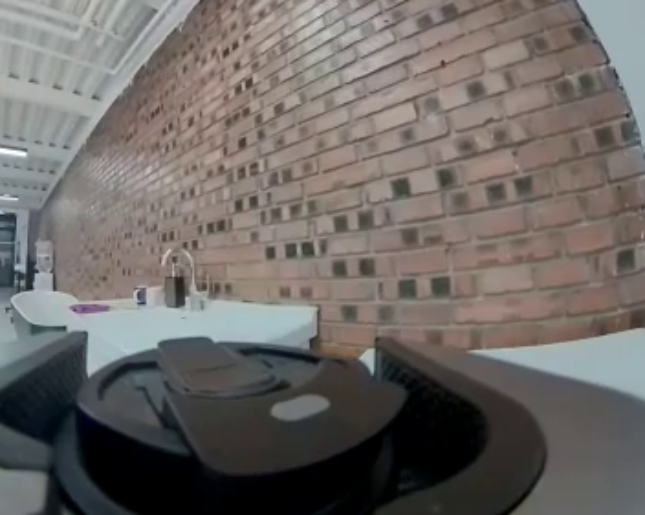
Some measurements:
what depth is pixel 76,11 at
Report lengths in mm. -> Maybe 996 mm.
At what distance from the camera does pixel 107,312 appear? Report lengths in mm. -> It's 850 mm away.
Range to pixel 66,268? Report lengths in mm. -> Pixel 66,268 sits about 2508 mm away.
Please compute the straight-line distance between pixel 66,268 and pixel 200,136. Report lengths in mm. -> Roughly 3055 mm in a straight line.
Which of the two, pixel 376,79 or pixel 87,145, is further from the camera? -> Pixel 87,145 is deeper.
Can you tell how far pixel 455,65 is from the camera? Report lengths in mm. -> Depth: 590 mm.
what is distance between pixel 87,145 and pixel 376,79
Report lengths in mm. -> The distance is about 3132 mm.
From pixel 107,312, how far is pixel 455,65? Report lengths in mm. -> 1360 mm
